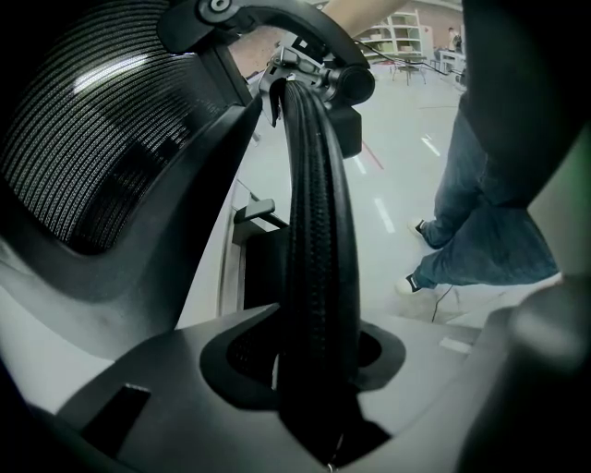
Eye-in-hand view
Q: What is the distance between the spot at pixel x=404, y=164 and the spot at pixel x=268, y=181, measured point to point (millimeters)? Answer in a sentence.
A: The spot at pixel x=404, y=164 and the spot at pixel x=268, y=181 sit about 1667 mm from each other.
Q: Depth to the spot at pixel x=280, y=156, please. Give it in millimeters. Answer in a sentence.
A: From where the picture was taken, the spot at pixel x=280, y=156 is about 2004 mm away.
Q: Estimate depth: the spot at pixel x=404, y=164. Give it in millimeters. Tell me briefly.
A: The spot at pixel x=404, y=164 sits 1114 mm from the camera.
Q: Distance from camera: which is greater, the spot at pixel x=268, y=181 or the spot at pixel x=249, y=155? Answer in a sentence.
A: Out of the spot at pixel x=268, y=181 and the spot at pixel x=249, y=155, the one further from the camera is the spot at pixel x=249, y=155.
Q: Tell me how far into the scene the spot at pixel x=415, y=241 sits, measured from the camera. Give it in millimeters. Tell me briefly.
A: The spot at pixel x=415, y=241 sits 869 mm from the camera.
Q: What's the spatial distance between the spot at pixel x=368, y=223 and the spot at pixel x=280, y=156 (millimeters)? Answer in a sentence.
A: Between the spot at pixel x=368, y=223 and the spot at pixel x=280, y=156, the distance is 1696 mm.
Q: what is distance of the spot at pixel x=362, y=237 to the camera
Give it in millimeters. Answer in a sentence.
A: The spot at pixel x=362, y=237 appears at a camera distance of 1068 mm.
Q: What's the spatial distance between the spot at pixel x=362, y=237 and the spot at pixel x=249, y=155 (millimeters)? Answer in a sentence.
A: A straight line from the spot at pixel x=362, y=237 to the spot at pixel x=249, y=155 would be 2616 mm long.
